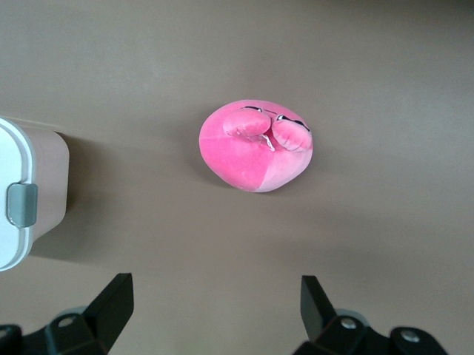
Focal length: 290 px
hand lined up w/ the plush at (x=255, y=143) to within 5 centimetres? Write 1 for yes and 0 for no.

0

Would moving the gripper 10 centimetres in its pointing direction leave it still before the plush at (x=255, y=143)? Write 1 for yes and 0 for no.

1

